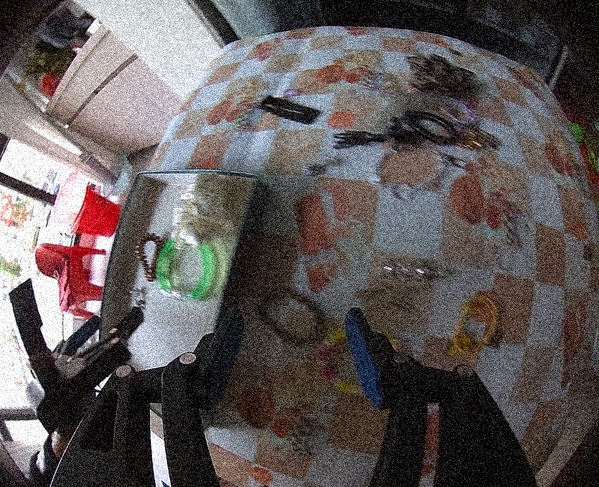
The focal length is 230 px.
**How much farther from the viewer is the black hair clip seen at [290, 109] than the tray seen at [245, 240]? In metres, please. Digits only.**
0.038

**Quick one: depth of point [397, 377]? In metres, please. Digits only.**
0.068

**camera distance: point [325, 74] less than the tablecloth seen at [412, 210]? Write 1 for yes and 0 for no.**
0

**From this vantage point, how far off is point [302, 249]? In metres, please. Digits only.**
0.217

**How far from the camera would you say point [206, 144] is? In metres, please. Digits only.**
0.283

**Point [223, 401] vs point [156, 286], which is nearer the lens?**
point [223, 401]

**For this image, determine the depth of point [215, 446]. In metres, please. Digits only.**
0.203

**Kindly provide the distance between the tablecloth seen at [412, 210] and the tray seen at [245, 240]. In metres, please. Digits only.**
0.159

